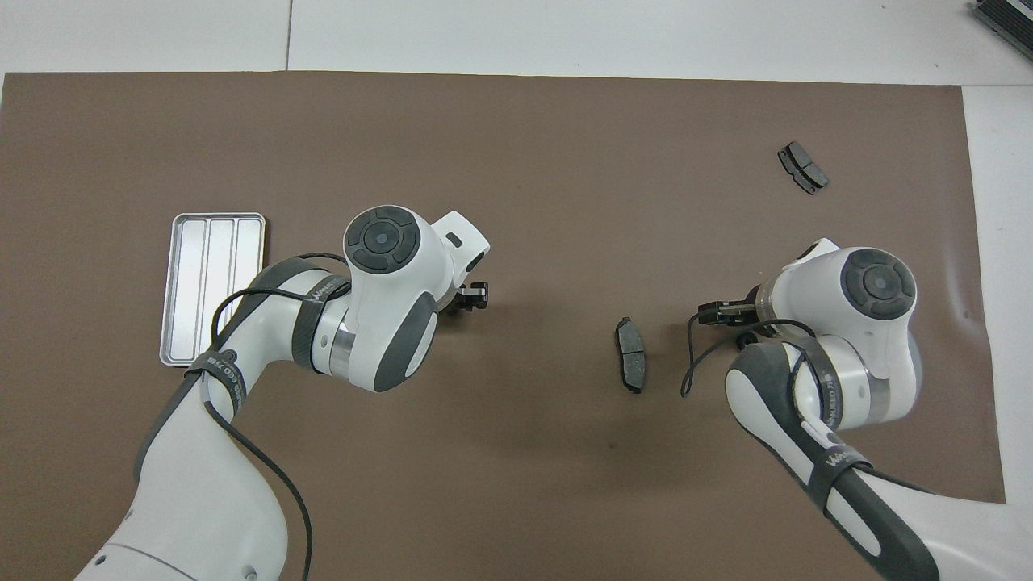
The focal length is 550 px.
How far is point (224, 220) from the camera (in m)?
0.886
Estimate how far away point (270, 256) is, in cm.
88.1
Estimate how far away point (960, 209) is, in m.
0.897
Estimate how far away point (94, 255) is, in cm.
88.6
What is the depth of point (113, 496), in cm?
82.4
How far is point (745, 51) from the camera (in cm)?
94.1
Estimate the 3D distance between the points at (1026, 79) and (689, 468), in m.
0.871
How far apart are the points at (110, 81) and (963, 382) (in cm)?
146.4
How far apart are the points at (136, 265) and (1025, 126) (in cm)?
147.6
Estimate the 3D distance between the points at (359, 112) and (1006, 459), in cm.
116.4
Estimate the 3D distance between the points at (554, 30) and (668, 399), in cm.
64.5
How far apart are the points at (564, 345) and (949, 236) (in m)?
0.649
